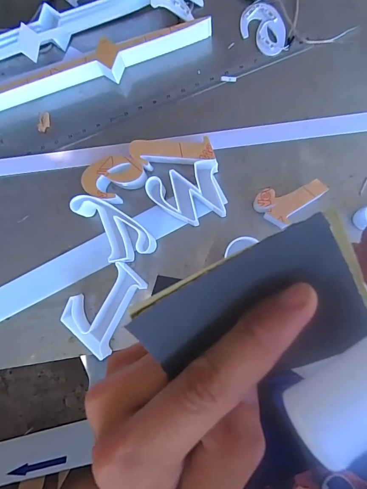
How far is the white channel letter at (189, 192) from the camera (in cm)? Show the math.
Opposite edges: (145, 189), (217, 165)
Actual span ≈ 11.7 cm
Span in the image = √((217 − 145)² + (189 − 165)²) = 76 px
Focal length ≈ 340 px
Distance = focal length × actual span / span in the image = 340 × 11.7 / 76 = 52.3 cm
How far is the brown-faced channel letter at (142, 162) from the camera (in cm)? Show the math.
Opposite edges: (86, 193), (206, 136)
Actual span ≈ 20.8 cm
Span in the image = √((206 − 86)² + (193 − 136)²) = 133 px
Distance = focal length × actual span / span in the image = 340 × 20.8 / 133 = 53.2 cm
